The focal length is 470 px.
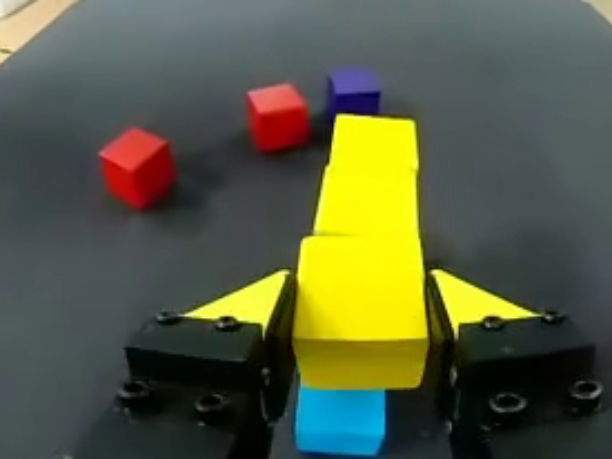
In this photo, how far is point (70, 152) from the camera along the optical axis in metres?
0.294

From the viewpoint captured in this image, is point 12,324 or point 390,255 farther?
point 12,324

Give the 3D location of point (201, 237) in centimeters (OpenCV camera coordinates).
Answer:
(-5.6, 0.6, 25.0)

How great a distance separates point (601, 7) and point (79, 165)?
11.271 ft

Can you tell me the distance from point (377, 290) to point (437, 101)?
27.1cm

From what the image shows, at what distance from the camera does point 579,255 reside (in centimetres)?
23.4

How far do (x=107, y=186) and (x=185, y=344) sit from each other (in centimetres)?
22.7

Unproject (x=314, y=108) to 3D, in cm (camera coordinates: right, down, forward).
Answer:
(0.6, -8.7, 33.2)

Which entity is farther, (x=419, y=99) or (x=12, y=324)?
(x=419, y=99)

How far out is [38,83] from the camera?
0.356m

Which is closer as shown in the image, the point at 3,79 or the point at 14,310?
the point at 14,310

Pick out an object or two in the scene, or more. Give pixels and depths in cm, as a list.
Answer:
- blue cube (339, 420): 15.5 cm

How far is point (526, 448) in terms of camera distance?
5.5 centimetres

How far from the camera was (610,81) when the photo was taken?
365 millimetres

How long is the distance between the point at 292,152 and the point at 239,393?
0.237 meters

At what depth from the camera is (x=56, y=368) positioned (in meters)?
0.192

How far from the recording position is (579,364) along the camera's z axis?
0.066m

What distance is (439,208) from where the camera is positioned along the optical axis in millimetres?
264
